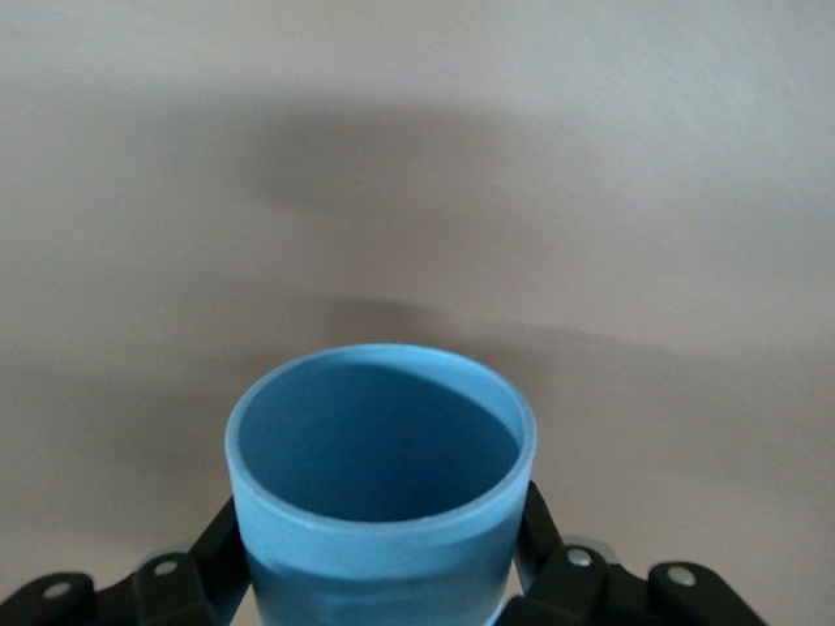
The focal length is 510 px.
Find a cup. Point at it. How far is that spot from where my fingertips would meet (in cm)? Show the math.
Where the fingertips would meet: pixel (387, 498), depth ≈ 16.4 cm
Cup: pixel (381, 457), depth ≈ 17.1 cm
Ahead = object depth - fingertip depth = 17.1 - 16.4 = 0.7 cm
Right of the fingertips ≈ -0.3 cm
Down from the fingertips ≈ -1.1 cm
Straight-line distance = sqrt(ahead^2 + right^2 + down^2) = sqrt(0.7^2 + (-0.3)^2 + (-1.1)^2) = 1.3 cm
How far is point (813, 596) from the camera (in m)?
0.23
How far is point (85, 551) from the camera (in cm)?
29.3
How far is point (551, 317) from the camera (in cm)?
20.2
